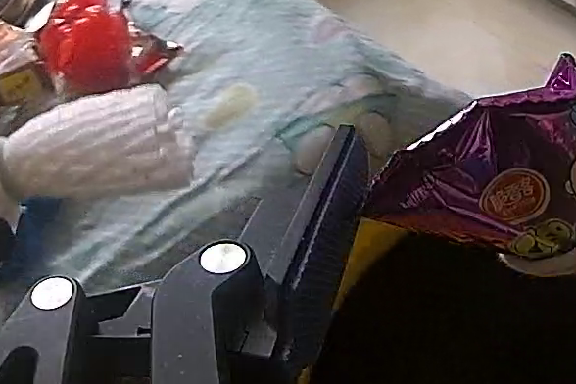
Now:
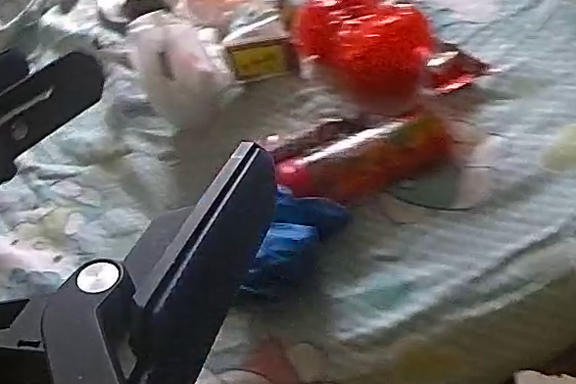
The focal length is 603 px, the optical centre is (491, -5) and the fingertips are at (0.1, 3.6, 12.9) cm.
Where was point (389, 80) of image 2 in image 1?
[94, 76]
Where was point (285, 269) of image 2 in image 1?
[15, 251]
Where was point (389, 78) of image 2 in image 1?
[94, 74]
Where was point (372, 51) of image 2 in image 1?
[73, 53]
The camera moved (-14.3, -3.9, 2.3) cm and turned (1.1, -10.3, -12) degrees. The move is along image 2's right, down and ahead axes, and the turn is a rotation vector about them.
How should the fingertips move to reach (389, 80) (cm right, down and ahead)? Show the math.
In image 1: (94, 76)
Lens distortion: too large to triangulate
Depth by eye ≈ 35.2 cm
Right of the camera = (x − centre x) × depth / focal length = (389 − 491) × 35.2 / 603 = -6.0 cm
Down from the camera = (y − centre y) × depth / focal length = (80 − (-5)) × 35.2 / 603 = 5.0 cm
Offset = (right, down, depth) − fingertips = (-6.0, 5.0, 35.2) − (0.1, 3.6, 12.9) = (-6.1, 1.4, 22.3) cm
Between the fingers? no
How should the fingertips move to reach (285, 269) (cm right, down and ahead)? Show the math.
In image 1: (15, 251)
Lens distortion: too large to triangulate
Depth by eye ≈ 23.9 cm
Right of the camera ≈ -9.2 cm
Down from the camera ≈ 12.3 cm
Offset = (right, down, depth) − fingertips = (-9.2, 12.3, 23.9) − (0.1, 3.6, 12.9) = (-9.3, 8.7, 11.0) cm
Between the fingers? no
